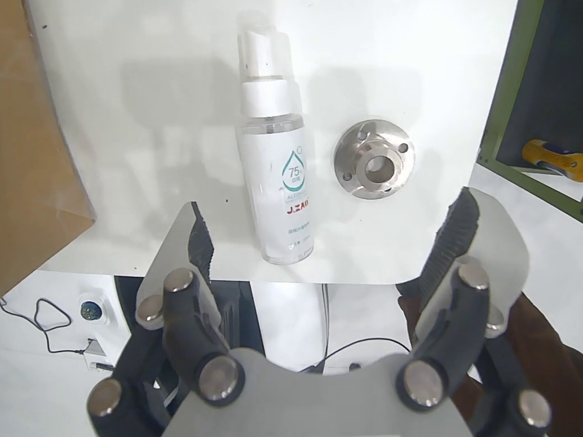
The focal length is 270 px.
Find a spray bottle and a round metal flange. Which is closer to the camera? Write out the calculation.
Spray bottle: at (270, 138), depth ≈ 14.9 cm
Round metal flange: at (373, 155), depth ≈ 17.0 cm
Depths: 14.9 < 17.0
Closer to the camera: spray bottle
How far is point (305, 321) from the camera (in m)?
0.674
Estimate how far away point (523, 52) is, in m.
0.593
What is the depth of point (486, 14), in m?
0.154
